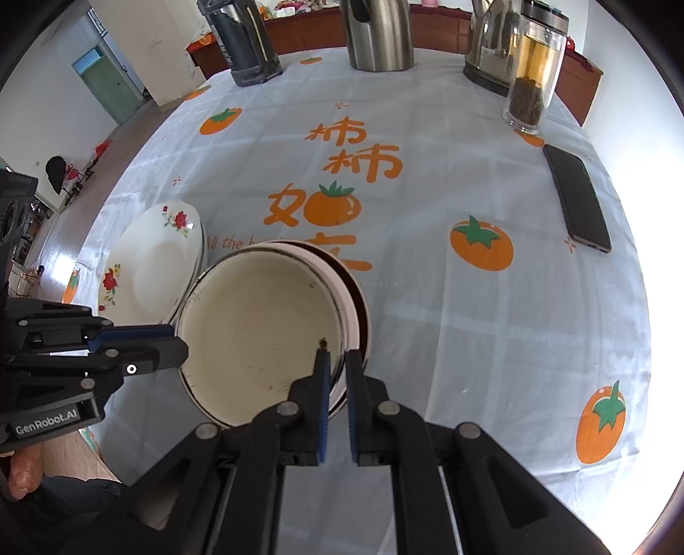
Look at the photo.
> Let me know the depth of the spot at pixel (428, 221). Answer in a sentence.
It's roughly 22.6 cm from the lens.
> Quick check: how far is the spot at pixel (499, 156) from the spot at pixel (428, 221)? Tell me briefly.
Close to 15.4 cm.
> Is the spot at pixel (346, 331) or the spot at pixel (396, 144) the nearer one? Answer in a sentence.
The spot at pixel (346, 331) is closest.
